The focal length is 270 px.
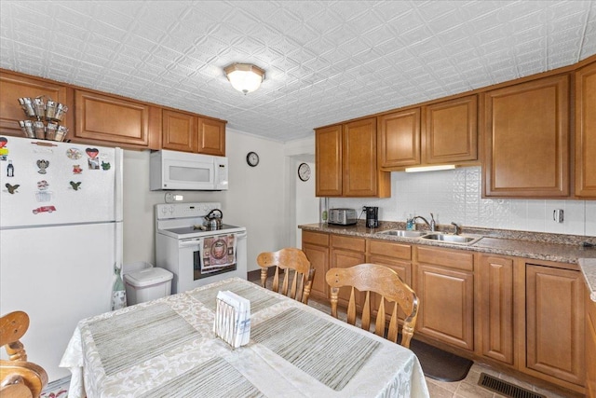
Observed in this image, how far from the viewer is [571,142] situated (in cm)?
188

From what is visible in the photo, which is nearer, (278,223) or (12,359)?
(12,359)

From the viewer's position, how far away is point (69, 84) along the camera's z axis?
222 centimetres

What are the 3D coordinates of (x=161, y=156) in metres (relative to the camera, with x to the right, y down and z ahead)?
(-1.41, -0.44, 2.77)

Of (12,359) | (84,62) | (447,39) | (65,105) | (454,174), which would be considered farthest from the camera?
(454,174)

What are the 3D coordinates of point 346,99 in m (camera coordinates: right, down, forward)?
(0.46, -0.95, 2.54)

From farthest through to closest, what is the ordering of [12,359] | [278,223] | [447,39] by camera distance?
1. [278,223]
2. [447,39]
3. [12,359]

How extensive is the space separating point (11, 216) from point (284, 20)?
204cm

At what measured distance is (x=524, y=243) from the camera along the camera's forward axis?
2131 millimetres

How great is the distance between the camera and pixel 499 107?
2.17 metres

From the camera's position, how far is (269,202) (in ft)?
14.0

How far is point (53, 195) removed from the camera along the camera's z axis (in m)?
1.81

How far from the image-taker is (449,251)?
7.11 ft

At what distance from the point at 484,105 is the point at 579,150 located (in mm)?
719

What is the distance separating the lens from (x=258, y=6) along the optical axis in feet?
4.29

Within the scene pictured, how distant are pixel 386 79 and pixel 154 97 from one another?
2.11 metres

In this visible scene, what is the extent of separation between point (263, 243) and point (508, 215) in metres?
3.06

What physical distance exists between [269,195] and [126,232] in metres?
2.03

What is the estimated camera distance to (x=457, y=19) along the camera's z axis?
1401 millimetres

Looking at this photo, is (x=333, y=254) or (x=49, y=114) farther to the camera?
(x=333, y=254)

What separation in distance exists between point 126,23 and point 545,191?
2964mm

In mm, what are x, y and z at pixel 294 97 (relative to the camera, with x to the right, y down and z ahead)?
(-30, -947, 2492)
